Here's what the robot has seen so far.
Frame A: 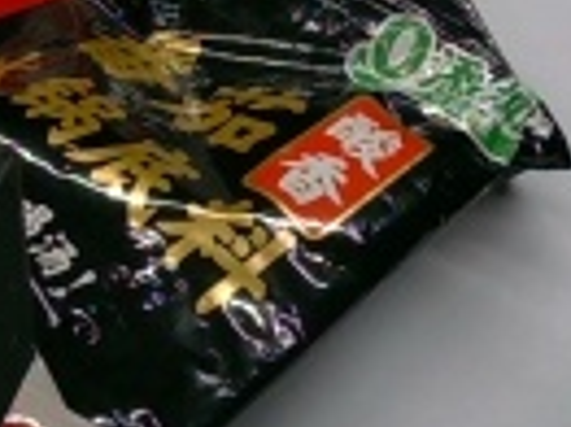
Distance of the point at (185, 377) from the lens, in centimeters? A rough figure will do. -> 14
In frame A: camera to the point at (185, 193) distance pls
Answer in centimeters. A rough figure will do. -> 15
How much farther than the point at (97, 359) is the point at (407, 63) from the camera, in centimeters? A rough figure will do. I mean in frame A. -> 4
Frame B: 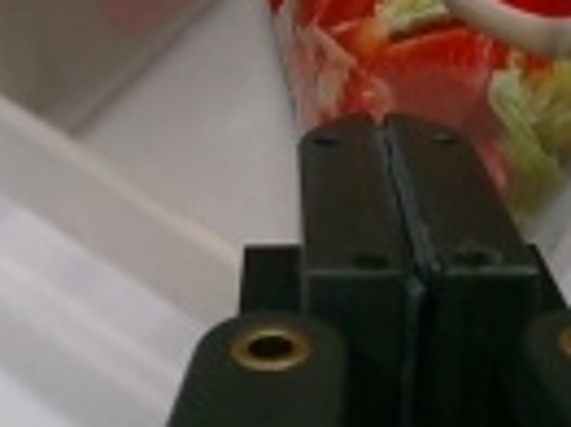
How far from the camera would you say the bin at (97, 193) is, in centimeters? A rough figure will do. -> 16
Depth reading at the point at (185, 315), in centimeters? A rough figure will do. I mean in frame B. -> 20
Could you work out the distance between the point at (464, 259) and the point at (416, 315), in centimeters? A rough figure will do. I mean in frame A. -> 2
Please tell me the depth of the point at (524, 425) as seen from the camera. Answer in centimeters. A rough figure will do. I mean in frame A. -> 17
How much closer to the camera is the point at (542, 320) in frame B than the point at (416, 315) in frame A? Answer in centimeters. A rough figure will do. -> 11
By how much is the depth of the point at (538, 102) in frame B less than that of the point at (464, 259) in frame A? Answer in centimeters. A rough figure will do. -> 5
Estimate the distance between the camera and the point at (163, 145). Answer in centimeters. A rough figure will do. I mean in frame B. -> 22
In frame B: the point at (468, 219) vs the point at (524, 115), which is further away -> point at (524, 115)
